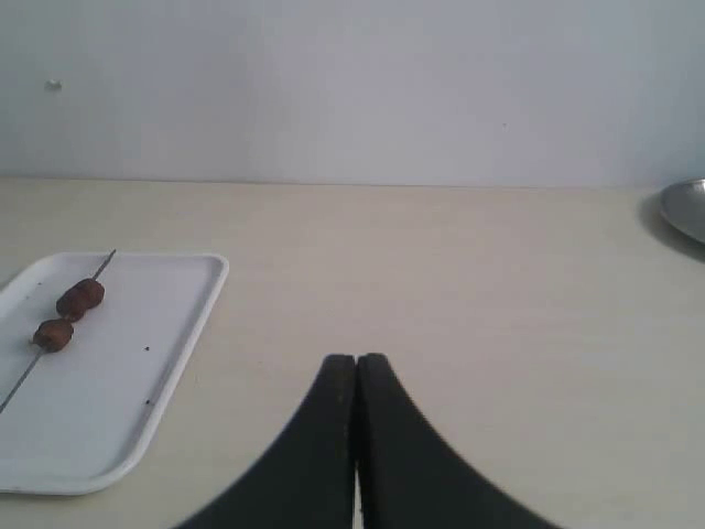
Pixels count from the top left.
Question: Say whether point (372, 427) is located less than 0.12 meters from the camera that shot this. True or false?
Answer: true

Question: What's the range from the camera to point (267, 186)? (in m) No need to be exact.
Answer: 0.69 meters

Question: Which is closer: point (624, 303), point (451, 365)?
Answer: point (451, 365)

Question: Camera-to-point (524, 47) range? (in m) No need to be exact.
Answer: 0.57 meters

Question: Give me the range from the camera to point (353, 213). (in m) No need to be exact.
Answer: 0.62 meters

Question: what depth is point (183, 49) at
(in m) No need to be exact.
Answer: 0.61 meters

